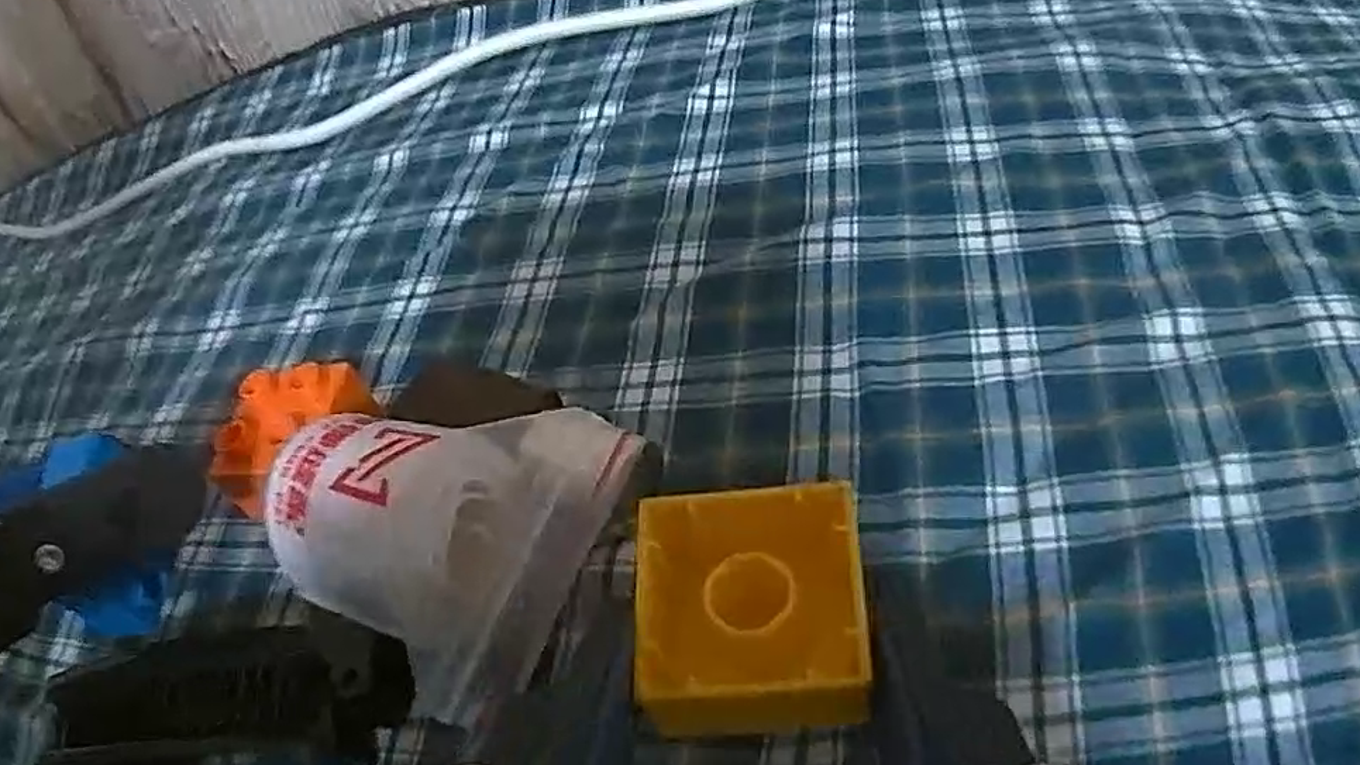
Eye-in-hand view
1. From the camera's view, does the yellow brick at (750, 619) sit to the right or to the left of the checked cloth at (1194, 358)?
Left
2. Is the yellow brick at (750, 619) narrow enough for fingers limited to a 1.6 cm opening? True or false?
False
3. If someone dragged the checked cloth at (1194, 358) to the yellow brick at (750, 619), would that drag bring the object closer to the camera or farther from it?
Closer
4. To be placed on the checked cloth at (1194, 358), does the yellow brick at (750, 619) have to go down or up in the frame?
Up
